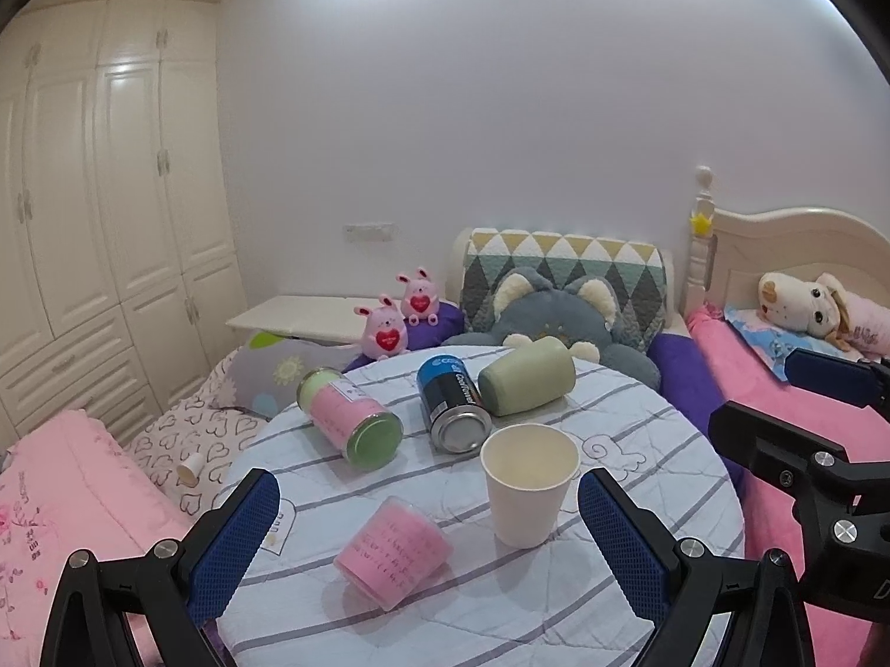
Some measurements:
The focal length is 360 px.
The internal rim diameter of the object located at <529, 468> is 7 cm.
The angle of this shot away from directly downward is 66°.
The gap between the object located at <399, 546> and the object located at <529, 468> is 4 cm.
